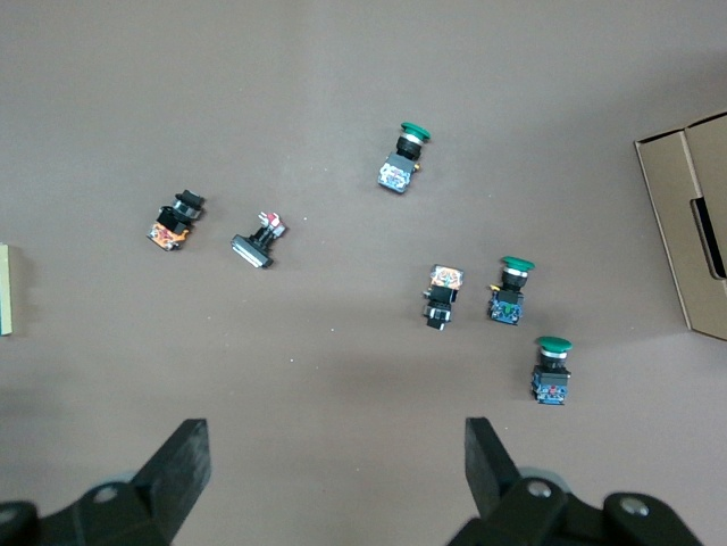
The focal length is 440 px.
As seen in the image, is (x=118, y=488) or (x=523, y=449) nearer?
(x=118, y=488)

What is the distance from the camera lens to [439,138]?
21.01 inches

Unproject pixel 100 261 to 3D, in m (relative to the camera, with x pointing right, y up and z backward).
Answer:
(-0.351, 0.018, -0.576)

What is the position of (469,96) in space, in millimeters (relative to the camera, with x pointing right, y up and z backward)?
(124, 215, -526)

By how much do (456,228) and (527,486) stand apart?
0.454 m

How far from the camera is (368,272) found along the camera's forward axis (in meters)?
0.555

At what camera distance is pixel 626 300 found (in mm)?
538

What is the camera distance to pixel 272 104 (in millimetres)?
542

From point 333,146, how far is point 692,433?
1.893ft

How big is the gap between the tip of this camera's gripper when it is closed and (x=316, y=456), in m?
0.462

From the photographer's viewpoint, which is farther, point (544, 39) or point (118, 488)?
point (544, 39)

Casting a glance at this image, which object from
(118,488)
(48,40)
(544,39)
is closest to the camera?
(118,488)

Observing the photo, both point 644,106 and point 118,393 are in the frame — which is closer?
point 644,106

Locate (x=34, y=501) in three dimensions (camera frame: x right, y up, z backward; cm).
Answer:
(-46.9, -32.0, -61.7)

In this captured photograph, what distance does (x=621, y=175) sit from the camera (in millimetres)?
524

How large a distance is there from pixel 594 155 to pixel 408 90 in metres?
0.237

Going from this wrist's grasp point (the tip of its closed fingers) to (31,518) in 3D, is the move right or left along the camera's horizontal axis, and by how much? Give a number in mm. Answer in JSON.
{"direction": "left", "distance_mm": 66}

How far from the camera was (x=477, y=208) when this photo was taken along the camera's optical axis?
0.539 metres

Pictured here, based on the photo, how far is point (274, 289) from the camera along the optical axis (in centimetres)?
56.5

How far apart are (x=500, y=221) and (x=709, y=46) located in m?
0.307

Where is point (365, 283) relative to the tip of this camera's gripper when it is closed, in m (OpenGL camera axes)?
(0.010, 0.048, -0.393)

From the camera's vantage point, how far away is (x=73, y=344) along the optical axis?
1.937ft

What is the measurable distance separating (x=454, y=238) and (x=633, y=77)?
0.279 meters

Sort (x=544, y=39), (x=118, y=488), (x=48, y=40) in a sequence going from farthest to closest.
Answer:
(x=48, y=40)
(x=544, y=39)
(x=118, y=488)

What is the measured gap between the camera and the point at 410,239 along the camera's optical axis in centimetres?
54.8

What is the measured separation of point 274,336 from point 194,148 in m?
0.259

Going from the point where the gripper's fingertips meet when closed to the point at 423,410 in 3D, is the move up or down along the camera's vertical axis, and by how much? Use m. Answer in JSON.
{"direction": "down", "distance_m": 0.115}
